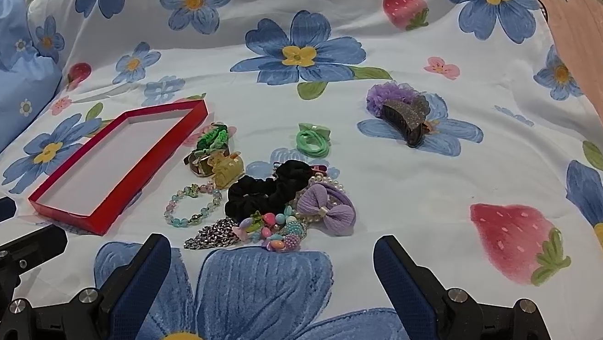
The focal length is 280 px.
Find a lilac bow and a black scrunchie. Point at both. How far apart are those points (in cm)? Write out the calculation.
Lilac bow: pixel (339, 218), depth: about 23.1 cm
Black scrunchie: pixel (250, 195), depth: about 27.7 cm
Gap across the image: about 7.9 cm
Depth gap = 27.7 - 23.1 = 4.6 cm
Distance = sqrt(gap across the image^2 + depth gap^2) = sqrt(7.9^2 + 4.6^2) = 9.1 cm
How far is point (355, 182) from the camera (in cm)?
28.4
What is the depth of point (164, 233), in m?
0.263
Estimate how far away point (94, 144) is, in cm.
46.7
